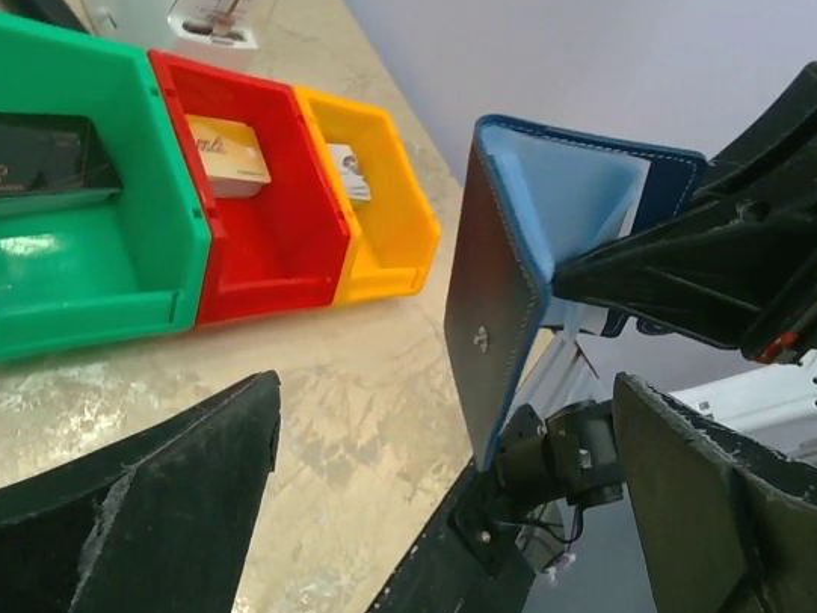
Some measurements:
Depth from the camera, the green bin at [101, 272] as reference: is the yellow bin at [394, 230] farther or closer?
farther
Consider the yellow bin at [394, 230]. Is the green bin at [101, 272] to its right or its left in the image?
left
